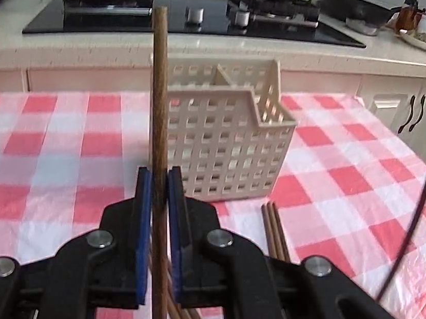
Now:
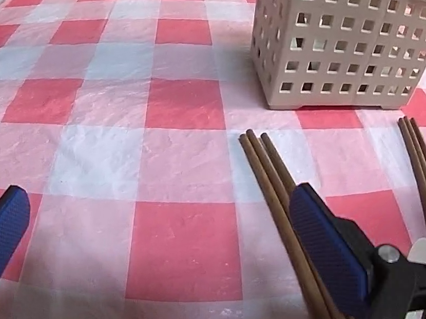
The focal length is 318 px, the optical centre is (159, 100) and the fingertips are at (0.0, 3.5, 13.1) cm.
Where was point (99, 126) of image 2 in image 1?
[43, 223]
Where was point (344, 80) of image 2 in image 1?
[210, 185]
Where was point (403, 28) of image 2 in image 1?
[252, 148]
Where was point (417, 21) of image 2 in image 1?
[263, 141]
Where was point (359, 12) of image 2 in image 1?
[211, 144]
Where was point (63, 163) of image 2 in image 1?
[22, 247]
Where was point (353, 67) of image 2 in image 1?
[215, 177]
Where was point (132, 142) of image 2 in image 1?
[65, 233]
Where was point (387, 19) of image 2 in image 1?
[236, 144]
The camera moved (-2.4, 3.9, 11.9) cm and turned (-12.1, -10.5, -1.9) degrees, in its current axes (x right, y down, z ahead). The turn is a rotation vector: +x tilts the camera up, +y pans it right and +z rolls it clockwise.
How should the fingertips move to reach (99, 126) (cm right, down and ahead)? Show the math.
Match in image 1: (43, 223)
Lens distortion: too large to triangulate
Depth ≈ 21.8 cm
Right of the camera = (x − centre x) × depth / focal length = (99 − 159) × 21.8 / 318 = -4.1 cm
Down from the camera = (y − centre y) × depth / focal length = (126 − 100) × 21.8 / 318 = 1.8 cm
From the fingertips = (right, down, depth) − fingertips = (-4.1, 1.8, 21.8) − (0.0, 3.5, 13.1) = (-4.1, -1.7, 8.7) cm
Between the fingers? no
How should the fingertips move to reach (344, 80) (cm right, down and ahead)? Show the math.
Match in image 1: (210, 185)
Lens distortion: too large to triangulate
Depth ≈ 20.6 cm
Right of the camera ≈ 13.7 cm
Down from the camera ≈ -1.5 cm
From the fingertips = (right, down, depth) − fingertips = (13.7, -1.5, 20.6) − (0.0, 3.5, 13.1) = (13.7, -5.0, 7.5) cm
Between the fingers? no
